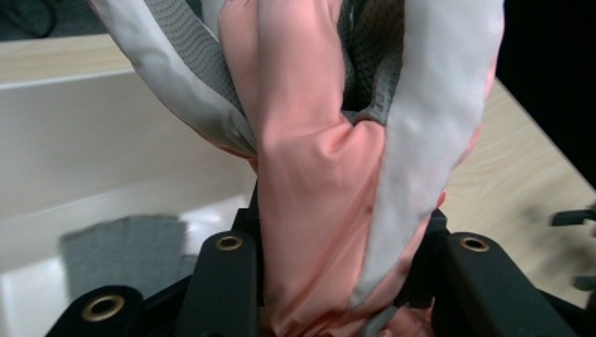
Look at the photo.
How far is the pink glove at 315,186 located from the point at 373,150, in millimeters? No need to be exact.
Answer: 14 millimeters.
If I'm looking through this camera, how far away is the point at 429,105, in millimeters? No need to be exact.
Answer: 63 millimeters.
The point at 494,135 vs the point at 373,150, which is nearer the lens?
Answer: The point at 373,150.
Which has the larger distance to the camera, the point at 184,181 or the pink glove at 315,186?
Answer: The point at 184,181.
